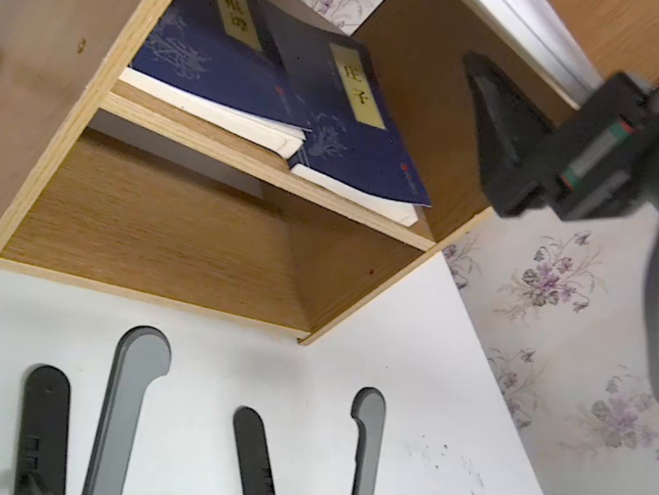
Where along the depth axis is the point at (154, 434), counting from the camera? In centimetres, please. 41.1
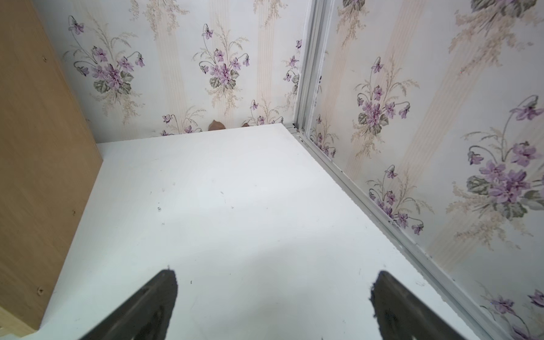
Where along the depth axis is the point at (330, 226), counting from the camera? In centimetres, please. 30.6
